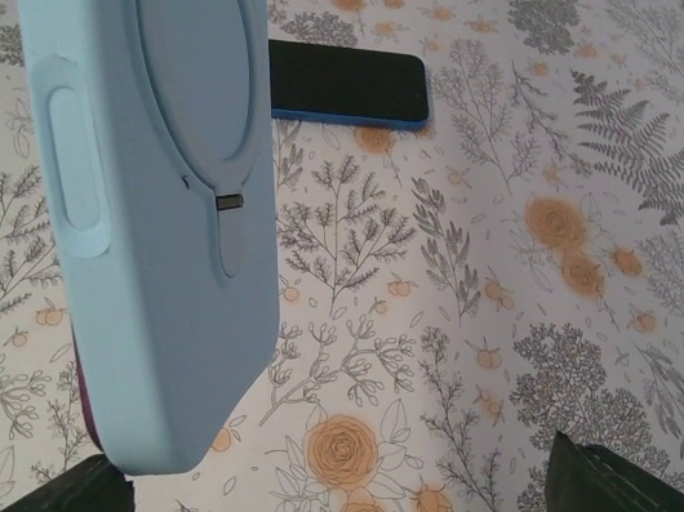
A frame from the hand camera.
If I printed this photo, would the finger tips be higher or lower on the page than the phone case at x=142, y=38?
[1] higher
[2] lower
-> [2]
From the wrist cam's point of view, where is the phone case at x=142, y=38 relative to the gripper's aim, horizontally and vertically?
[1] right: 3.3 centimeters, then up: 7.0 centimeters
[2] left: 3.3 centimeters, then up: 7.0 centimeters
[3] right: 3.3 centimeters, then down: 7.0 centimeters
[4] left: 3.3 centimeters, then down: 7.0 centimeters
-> [2]
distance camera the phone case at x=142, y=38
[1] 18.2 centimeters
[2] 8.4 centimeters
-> [2]
